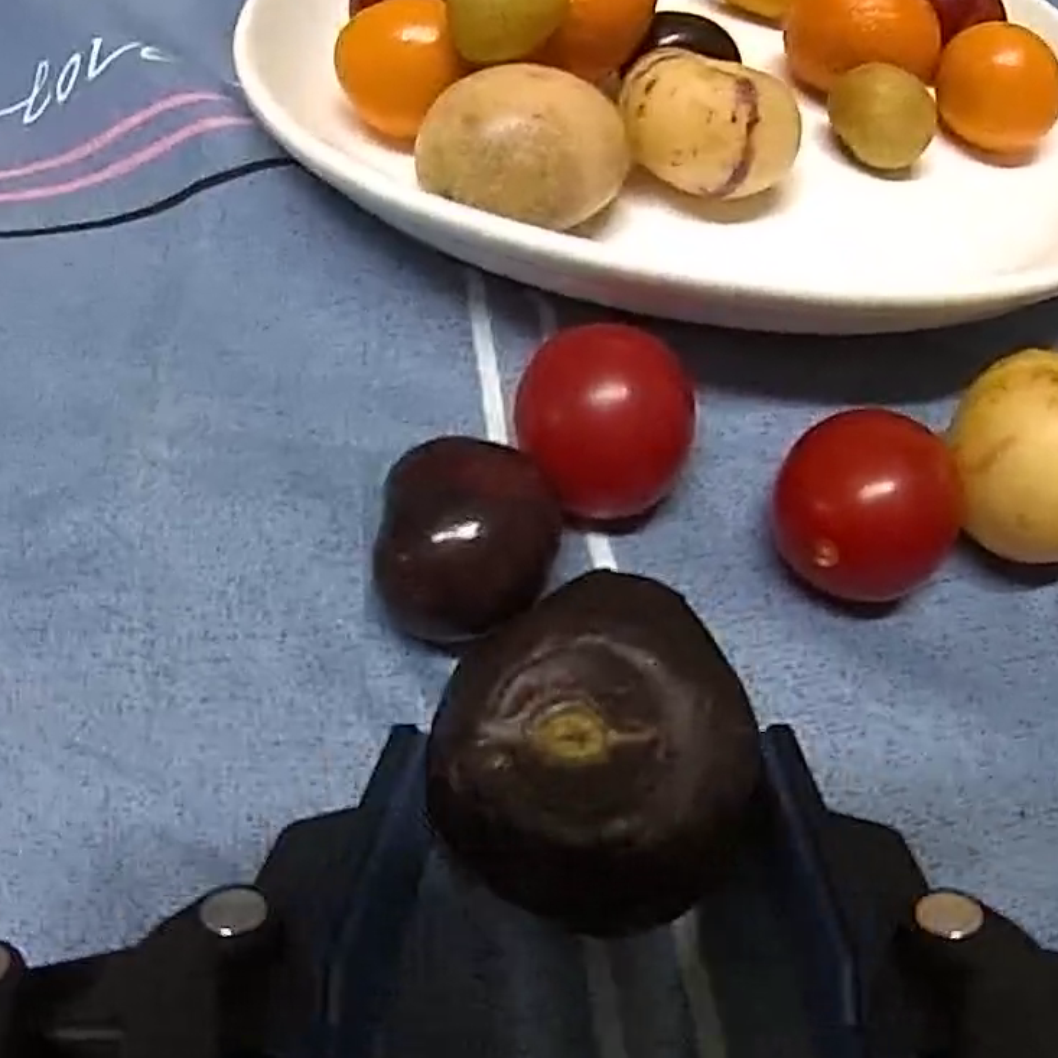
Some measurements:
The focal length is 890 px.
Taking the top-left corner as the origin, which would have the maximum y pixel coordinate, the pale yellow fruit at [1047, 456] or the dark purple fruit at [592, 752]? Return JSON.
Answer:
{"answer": "the dark purple fruit"}
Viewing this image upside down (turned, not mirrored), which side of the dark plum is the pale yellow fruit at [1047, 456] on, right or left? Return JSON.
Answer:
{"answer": "left"}
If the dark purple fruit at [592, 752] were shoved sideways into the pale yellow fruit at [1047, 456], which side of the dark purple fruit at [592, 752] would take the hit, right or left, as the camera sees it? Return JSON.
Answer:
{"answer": "right"}
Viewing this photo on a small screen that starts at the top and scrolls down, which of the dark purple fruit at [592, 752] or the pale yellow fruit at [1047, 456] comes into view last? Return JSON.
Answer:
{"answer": "the dark purple fruit"}
